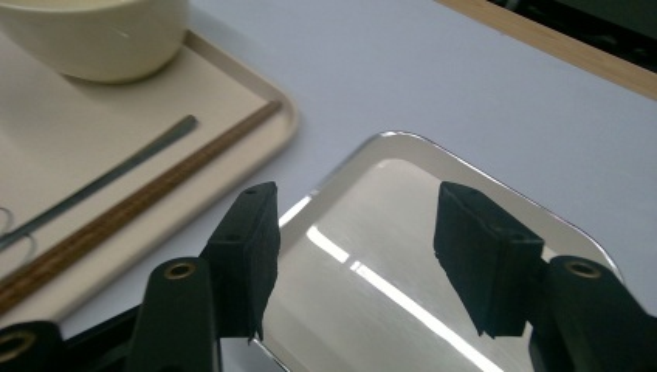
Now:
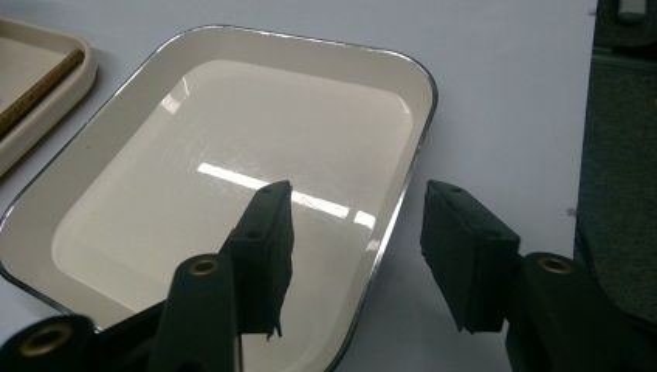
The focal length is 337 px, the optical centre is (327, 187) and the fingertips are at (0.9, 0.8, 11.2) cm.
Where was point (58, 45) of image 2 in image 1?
[259, 89]
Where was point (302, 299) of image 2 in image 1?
out of view
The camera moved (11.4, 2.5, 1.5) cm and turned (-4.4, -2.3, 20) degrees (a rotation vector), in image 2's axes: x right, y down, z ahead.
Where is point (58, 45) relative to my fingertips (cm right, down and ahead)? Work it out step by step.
Match in image 1: (259, 89)
Lens distortion: small
Without the rotation = (259, 89) rotated by (4.4, 2.3, -20) degrees = (237, 89)
Parallax in x = 237 - 58 = 179 px
Pixels from centre = 237 - 327 = -90 px
Depth = (focal length * move right - pixels from centre * move ahead) / parallax = (337 * 11.4 - (-90) * 1.5) / 179 = (3841.8 - (-135)) / 179 = 3976.8 / 179 = 22.2 cm
Right of the camera: about -17.9 cm
Down from the camera: about -9.4 cm
From the fingertips = (right, down, depth) - fingertips = (-17.9, -9.4, 22.2) - (0.9, 0.8, 11.2) = (-18.8, -10.2, 11.0) cm
If I closed now, would that point be between the fingertips? no
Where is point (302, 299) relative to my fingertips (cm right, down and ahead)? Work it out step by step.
Match in image 1: out of view, so can't triangulate
Depth: about 12.4 cm
Right of the camera = (x - centre x) * depth / focal length = (302 - 327) * 12.4 / 337 = -0.9 cm
Down from the camera = (y - centre y) * depth / focal length = (299 - 187) * 12.4 / 337 = 4.1 cm
From the fingertips = (right, down, depth) - fingertips = (-0.9, 4.1, 12.4) - (0.9, 0.8, 11.2) = (-1.8, 3.3, 1.2) cm
If I closed now, would that point be between the fingertips? no
